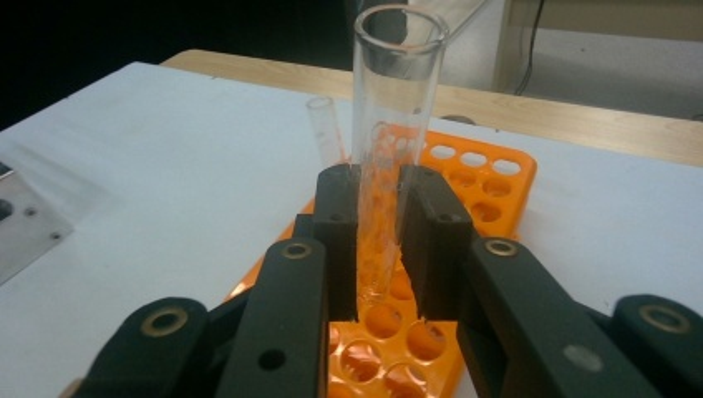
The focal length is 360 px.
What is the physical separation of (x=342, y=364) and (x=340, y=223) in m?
0.114

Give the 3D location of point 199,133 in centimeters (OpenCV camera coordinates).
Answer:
(-17.7, -7.6, 42.0)

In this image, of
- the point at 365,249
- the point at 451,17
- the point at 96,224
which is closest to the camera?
the point at 365,249

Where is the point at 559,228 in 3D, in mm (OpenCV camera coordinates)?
(152, 21, 262)

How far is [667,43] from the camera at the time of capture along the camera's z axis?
5.542 feet

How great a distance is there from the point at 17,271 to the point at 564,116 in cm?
53.4

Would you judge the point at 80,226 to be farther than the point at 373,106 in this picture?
Yes

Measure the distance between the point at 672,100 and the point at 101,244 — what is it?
186.0 centimetres

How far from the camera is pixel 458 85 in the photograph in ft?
5.721

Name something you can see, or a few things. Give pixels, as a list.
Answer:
- clear glass test tube (387, 156)

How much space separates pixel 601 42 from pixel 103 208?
7.291 ft

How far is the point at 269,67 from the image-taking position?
569mm

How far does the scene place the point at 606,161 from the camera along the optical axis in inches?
11.91

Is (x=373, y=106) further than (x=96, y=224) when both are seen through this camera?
No

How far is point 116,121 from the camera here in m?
0.468

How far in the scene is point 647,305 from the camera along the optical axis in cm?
6.1

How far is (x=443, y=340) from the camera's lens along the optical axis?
6.62 inches

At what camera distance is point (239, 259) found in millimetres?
280
